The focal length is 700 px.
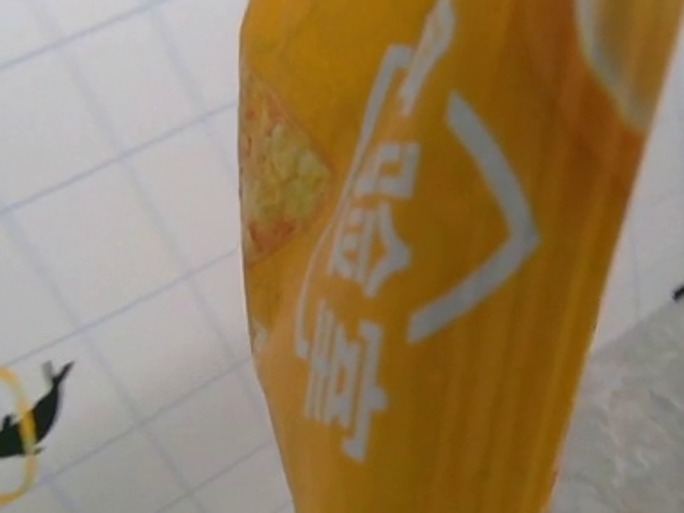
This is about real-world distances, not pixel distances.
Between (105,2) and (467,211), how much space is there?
1.385 feet

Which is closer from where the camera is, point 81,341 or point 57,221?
point 57,221

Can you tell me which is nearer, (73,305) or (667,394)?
(73,305)

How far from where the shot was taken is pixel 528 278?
6.2 cm

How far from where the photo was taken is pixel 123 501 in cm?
54.2

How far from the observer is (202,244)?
19.86 inches

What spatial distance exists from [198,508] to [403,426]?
22.00 inches

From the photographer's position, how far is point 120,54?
1.458ft

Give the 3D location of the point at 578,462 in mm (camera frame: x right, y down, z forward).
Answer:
(206, 179, 583)

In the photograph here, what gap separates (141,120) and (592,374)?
46.9 cm

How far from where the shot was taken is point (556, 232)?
6.2 centimetres

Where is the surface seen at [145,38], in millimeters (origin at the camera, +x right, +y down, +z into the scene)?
(-119, -132, 447)

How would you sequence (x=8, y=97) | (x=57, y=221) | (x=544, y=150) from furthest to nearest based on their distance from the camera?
(x=57, y=221) > (x=8, y=97) > (x=544, y=150)

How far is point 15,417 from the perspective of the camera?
0.49 metres

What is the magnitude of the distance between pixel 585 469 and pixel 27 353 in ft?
1.46

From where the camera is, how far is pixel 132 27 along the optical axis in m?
0.44

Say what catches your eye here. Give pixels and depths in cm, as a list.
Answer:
- yellow-orange snack packet (447, 298): 6.5 cm

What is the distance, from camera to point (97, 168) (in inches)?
18.06
